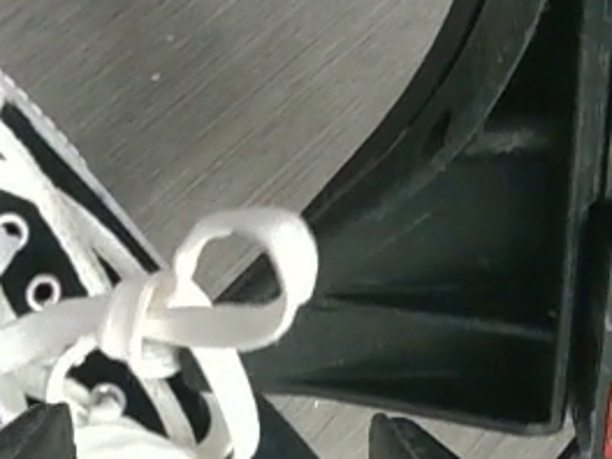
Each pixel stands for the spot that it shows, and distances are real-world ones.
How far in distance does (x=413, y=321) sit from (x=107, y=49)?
0.124 meters

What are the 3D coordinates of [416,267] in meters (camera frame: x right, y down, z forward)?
(0.021, 0.008, 0.199)

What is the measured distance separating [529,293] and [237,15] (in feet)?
0.461

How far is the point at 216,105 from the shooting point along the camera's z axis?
296 mm

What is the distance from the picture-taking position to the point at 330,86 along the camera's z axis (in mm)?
322

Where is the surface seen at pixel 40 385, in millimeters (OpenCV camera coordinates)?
(-58, 34, 213)

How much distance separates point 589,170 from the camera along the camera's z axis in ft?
0.566

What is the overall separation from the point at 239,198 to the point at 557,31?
0.152 meters

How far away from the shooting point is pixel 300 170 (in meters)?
0.317

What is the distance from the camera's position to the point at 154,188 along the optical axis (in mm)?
286

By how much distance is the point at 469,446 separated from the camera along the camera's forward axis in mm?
381

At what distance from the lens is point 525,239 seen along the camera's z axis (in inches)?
7.65

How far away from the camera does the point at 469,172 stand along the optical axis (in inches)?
7.35

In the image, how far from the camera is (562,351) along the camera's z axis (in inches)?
7.51

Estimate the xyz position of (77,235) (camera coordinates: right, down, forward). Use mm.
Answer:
(-52, 1, 224)
